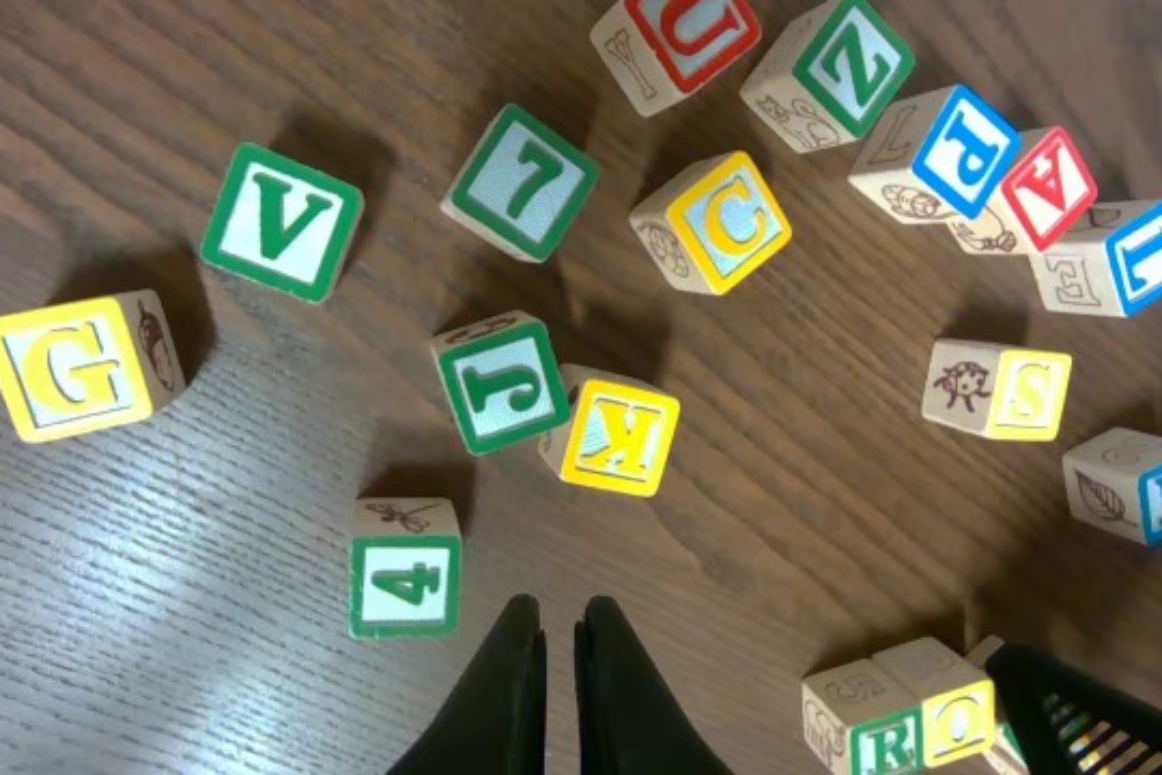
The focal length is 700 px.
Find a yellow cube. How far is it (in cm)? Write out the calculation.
Location: (84, 356)
Endpoints: (70, 305), (98, 429)
Apparent size = √((98 − 70)² + (429 − 305)²) = 127 px
Real size ≈ 3.0 cm
Depth = focal length × real size ÷ apparent size = 700 × 3.0 ÷ 127 = 16.5 cm
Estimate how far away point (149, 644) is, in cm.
20.9
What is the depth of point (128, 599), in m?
0.20
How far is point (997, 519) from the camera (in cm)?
27.7
